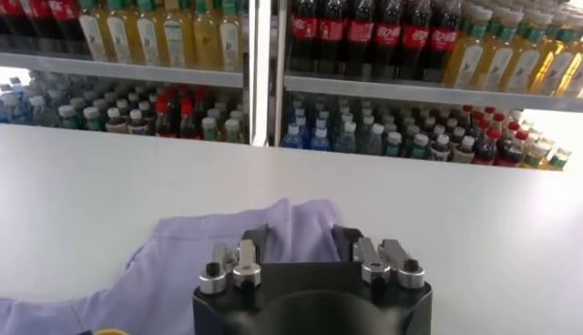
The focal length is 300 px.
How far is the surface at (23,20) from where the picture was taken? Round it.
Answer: 78 centimeters
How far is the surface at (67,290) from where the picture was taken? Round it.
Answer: 25 centimeters
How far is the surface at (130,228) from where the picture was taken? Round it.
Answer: 31 centimeters
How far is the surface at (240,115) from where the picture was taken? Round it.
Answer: 87 centimeters
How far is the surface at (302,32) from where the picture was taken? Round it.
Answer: 75 centimeters
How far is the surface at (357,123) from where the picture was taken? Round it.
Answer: 92 centimeters
